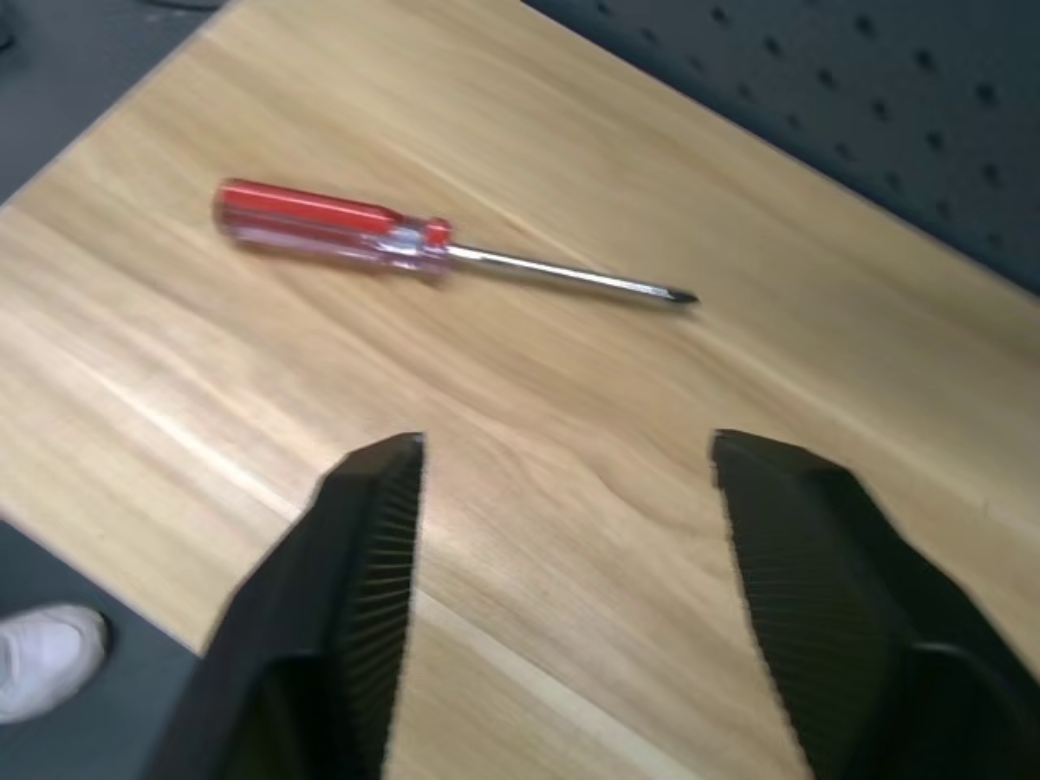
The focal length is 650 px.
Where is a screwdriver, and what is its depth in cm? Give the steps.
Pixel: (262, 215)
Endpoints: (215, 207), (687, 291)
Size in pixels = sqrt((687 - 215)**2 + (291 - 207)**2) = 479 px
True size ~ 17.9 cm
Distance = focal length * true size / size in pixels = 650 * 17.9 / 479 = 24.3 cm
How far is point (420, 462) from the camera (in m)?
0.101
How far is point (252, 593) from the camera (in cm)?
6.7
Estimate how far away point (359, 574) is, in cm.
6.8
